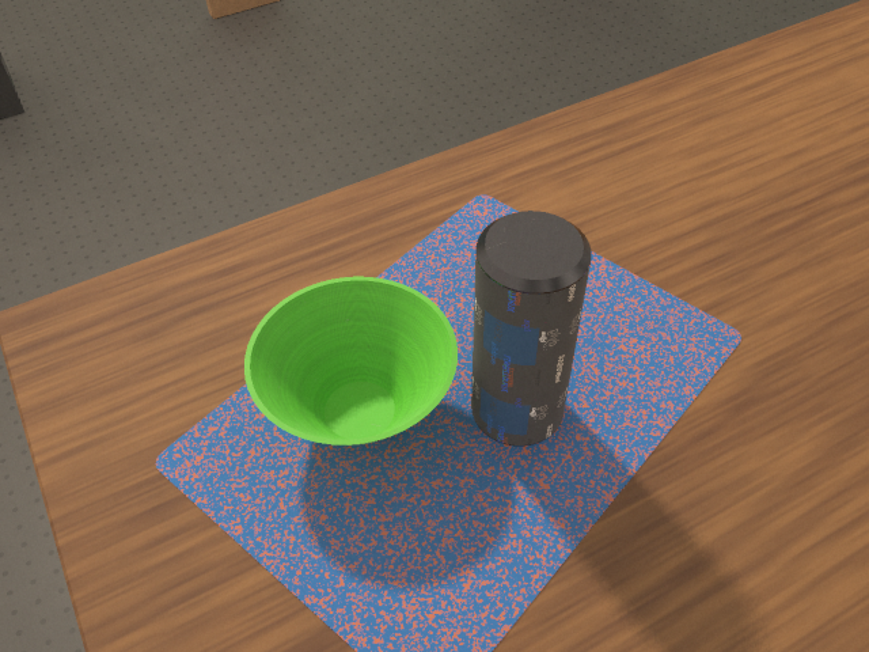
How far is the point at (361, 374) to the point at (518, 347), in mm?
129
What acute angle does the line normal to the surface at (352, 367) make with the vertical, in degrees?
57
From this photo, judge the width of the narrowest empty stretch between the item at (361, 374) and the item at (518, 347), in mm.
8
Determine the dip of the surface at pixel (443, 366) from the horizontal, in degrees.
58
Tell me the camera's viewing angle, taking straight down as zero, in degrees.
40
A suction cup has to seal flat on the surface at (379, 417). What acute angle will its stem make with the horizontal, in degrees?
90
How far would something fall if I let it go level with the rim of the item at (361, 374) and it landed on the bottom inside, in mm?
52
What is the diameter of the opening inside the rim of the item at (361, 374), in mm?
107
